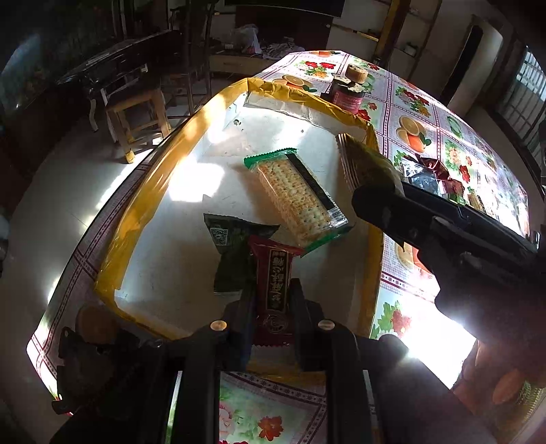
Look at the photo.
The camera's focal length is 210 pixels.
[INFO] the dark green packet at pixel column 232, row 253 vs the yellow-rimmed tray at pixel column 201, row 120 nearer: the dark green packet
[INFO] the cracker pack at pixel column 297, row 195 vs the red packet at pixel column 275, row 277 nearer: the red packet
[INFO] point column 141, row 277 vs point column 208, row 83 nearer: point column 141, row 277
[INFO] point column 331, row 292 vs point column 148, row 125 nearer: point column 331, row 292
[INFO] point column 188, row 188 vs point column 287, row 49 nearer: point column 188, row 188
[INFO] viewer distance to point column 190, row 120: 16.8 cm
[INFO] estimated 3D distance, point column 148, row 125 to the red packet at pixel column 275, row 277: 158.3 cm
